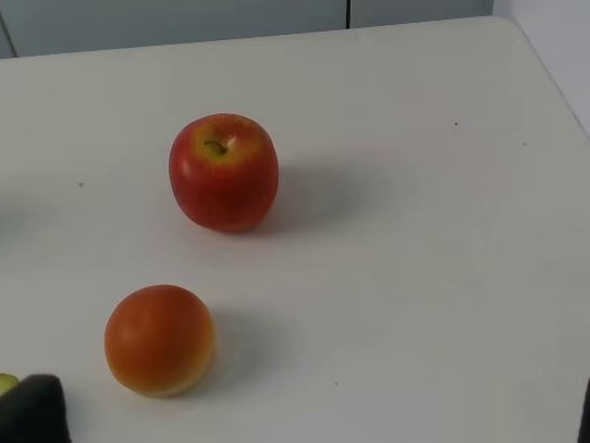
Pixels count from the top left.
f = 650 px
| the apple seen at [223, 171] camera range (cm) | 44.7 |
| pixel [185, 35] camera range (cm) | 73.7 |
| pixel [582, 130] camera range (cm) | 55.7 |
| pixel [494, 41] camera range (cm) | 64.9 |
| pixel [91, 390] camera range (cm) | 40.7 |
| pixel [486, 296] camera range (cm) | 44.5 |
